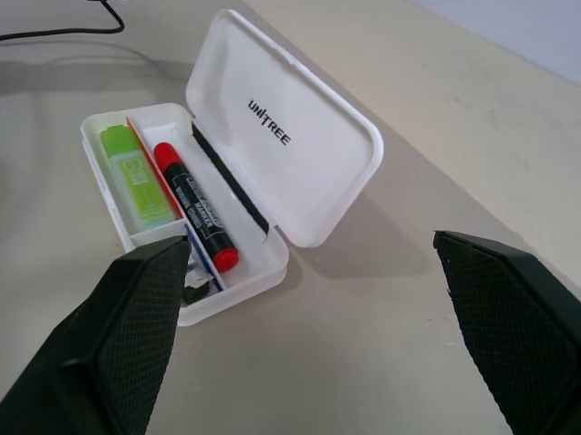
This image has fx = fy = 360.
Q: Work out how far the point at (201, 186) is from the camera's viewpoint. Tell me briefly.
A: The estimated depth of the point at (201, 186) from the camera is 0.276m.
Q: Say the depth of the point at (295, 222). Tell me briefly.
A: In this image, the depth of the point at (295, 222) is roughly 0.232m.
Q: Would you say the point at (85, 145) is behind the point at (519, 362), depth-wise, from the camera's view?
A: yes
Q: How much further from the camera does the point at (498, 130) appear to be than the point at (186, 309)? Tell me briefly.
A: Compared with the point at (186, 309), the point at (498, 130) is farther from the lens by 0.233m.
Q: Estimate, in the real 3D scene, the distance from the point at (186, 309) to the point at (201, 186). Tell me briefly.
A: Taking depth into account, the point at (186, 309) and the point at (201, 186) are 0.110m apart.
Q: Checking: how far is the point at (153, 273) from my camera right now? Tell me briefly.
A: The estimated depth of the point at (153, 273) from the camera is 0.076m.
Q: Report the point-to-point distance between the point at (153, 273) and the point at (519, 362). Tell me briefly.
A: A straight line from the point at (153, 273) to the point at (519, 362) would be 0.074m long.
